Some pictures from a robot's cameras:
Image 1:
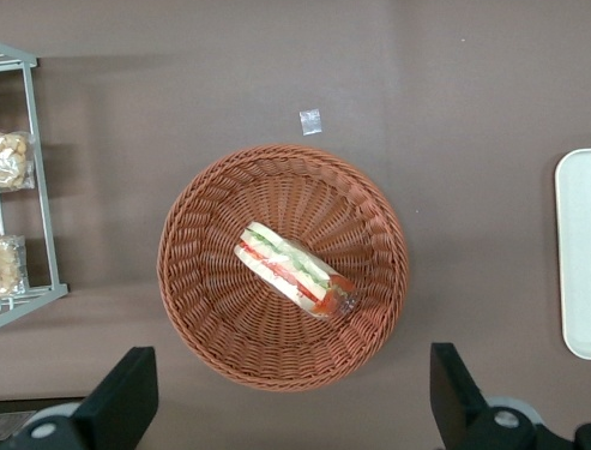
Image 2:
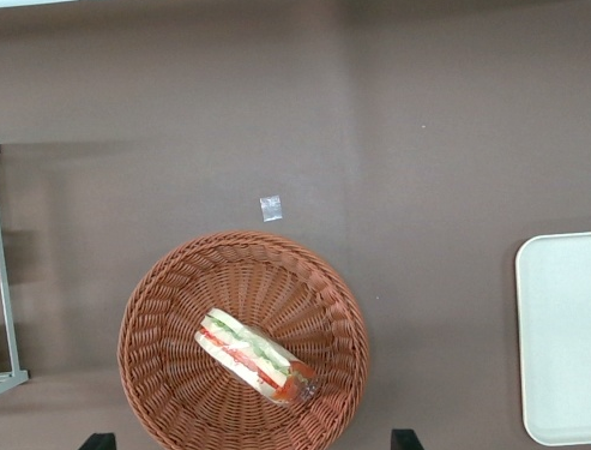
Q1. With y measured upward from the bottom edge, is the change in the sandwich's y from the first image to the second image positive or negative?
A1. Negative.

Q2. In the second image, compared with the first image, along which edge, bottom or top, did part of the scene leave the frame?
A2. Bottom.

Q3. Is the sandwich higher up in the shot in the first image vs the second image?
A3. Yes.

